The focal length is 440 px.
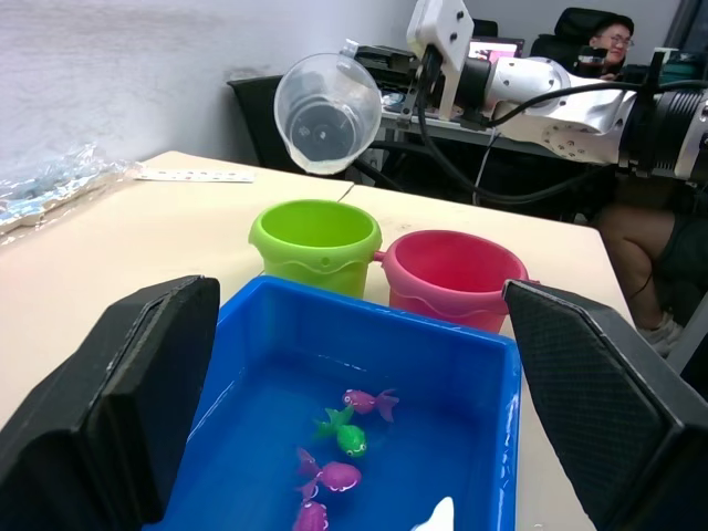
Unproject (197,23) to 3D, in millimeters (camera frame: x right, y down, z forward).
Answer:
(-303, -475, 848)

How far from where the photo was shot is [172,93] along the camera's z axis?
2.722 feet

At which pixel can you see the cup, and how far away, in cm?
(329,114), 37.6 cm

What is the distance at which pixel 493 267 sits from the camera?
383 millimetres

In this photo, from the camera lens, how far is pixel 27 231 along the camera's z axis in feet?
1.777

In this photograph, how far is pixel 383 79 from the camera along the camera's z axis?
1.292 feet

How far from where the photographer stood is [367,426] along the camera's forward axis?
29.7 centimetres

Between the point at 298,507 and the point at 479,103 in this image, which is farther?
the point at 479,103

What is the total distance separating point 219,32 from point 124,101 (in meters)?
0.276

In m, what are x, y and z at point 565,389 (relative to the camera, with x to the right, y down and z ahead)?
(0.036, 0.021, 0.073)

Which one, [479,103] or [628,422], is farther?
[479,103]

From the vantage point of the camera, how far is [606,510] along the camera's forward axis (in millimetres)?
63

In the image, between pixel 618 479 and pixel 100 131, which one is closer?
pixel 618 479

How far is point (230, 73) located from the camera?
93.9 centimetres

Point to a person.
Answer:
(610,33)

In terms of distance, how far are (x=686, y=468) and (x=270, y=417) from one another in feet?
0.902

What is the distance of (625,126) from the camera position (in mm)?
321

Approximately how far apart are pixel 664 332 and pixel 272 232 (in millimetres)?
1176

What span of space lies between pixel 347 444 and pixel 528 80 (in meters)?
0.301
